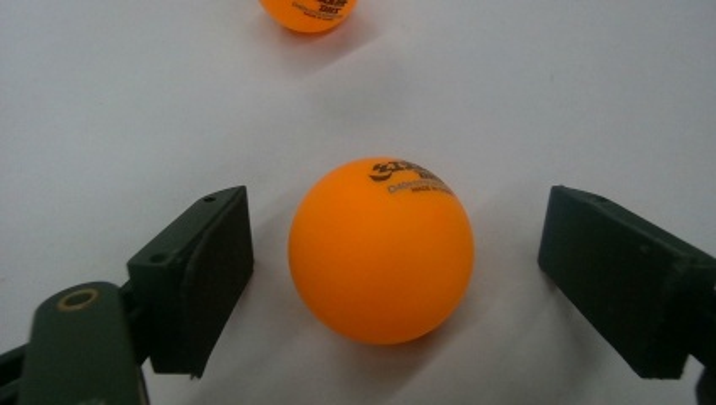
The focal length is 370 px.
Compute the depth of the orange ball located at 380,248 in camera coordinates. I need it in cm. 6.6 cm
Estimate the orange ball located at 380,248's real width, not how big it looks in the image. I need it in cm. 3.7 cm
